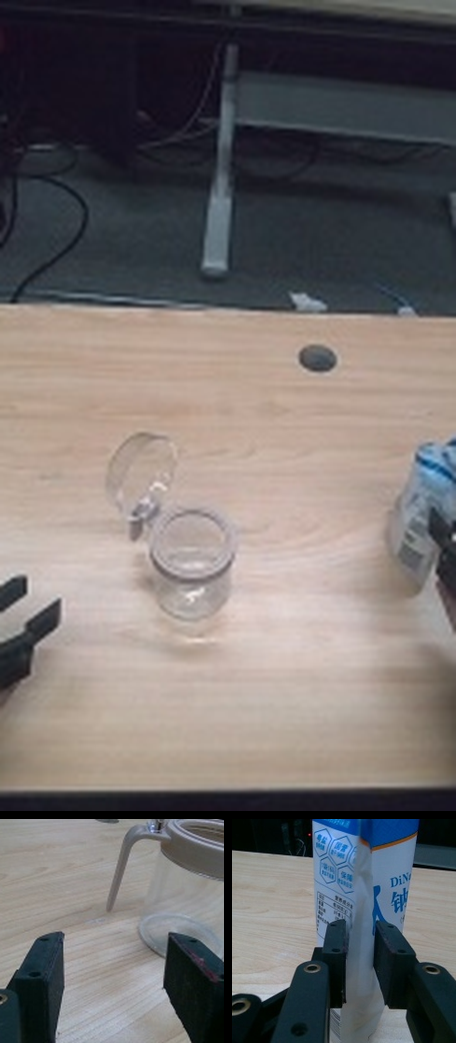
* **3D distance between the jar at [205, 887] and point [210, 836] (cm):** 6
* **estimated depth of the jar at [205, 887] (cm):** 19
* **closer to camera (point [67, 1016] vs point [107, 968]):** point [67, 1016]
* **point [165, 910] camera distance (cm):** 21
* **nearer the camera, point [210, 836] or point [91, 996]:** point [91, 996]
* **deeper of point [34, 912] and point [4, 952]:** point [34, 912]
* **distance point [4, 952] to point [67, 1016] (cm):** 7
